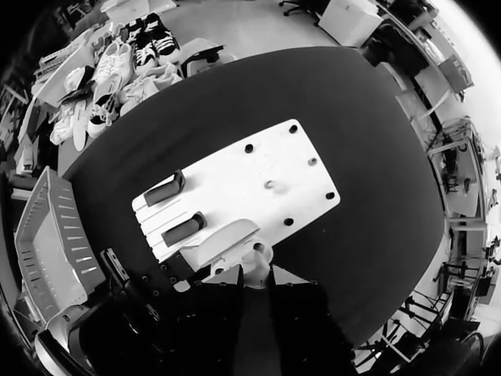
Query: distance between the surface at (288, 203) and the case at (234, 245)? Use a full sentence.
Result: The surface at (288, 203) and the case at (234, 245) sit about 0.159 m from each other.
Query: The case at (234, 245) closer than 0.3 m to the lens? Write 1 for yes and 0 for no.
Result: 1
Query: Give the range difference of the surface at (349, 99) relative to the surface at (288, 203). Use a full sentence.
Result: Relative to the camera, the surface at (349, 99) is deeper than the surface at (288, 203) by 0.055 m.
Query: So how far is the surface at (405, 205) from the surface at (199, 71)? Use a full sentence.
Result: As the crow flies, the surface at (405, 205) to the surface at (199, 71) is 1.177 m.
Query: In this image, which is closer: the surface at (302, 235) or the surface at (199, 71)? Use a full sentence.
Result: Between the surface at (302, 235) and the surface at (199, 71), the one closer to the camera is the surface at (302, 235).
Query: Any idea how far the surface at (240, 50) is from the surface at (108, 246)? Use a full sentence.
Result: The estimated distance from the surface at (108, 246) to the surface at (240, 50) is 1.597 m.
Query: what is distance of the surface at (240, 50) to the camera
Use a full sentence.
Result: From where the picture was taken, the surface at (240, 50) is about 1.185 m away.
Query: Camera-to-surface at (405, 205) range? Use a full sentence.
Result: In this image, the depth of the surface at (405, 205) is roughly 0.295 m.
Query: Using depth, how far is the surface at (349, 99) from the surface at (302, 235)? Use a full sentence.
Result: From the surface at (349, 99) to the surface at (302, 235) it is 0.306 m.
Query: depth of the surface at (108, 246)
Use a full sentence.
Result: Along the camera's viewing axis, the surface at (108, 246) is 0.225 m out.
